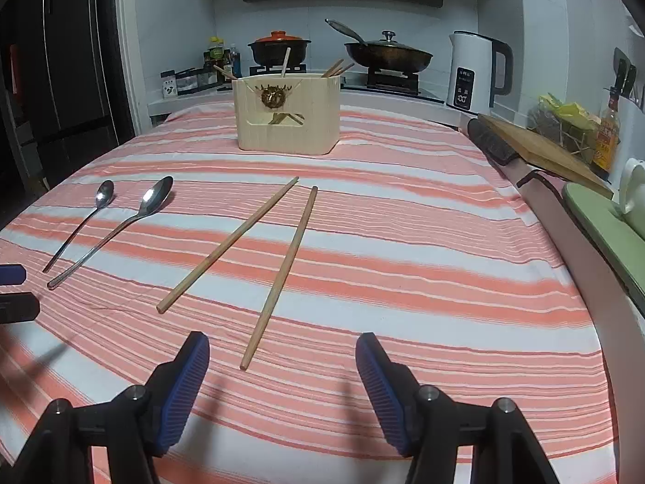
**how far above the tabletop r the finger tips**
The tips are 4.1 cm up.

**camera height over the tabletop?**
The camera is at 15.3 cm.

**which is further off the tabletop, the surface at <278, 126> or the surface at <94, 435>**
It's the surface at <94, 435>.

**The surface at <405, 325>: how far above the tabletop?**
Its height is 0.0 cm.

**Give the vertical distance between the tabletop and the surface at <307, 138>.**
It's 2.6 cm up.

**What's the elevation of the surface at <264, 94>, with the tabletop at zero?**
It's 9.6 cm up.

